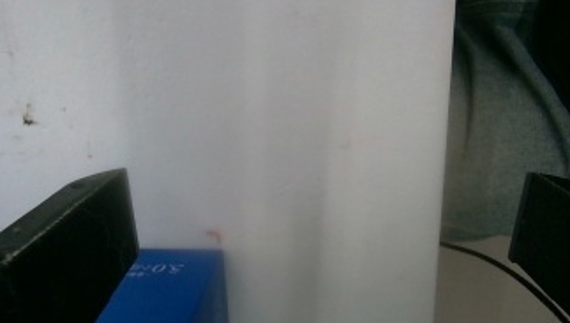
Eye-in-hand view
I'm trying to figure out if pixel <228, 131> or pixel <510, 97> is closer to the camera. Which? pixel <228, 131>
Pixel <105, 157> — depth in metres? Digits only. 0.242
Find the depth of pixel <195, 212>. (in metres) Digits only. 0.247
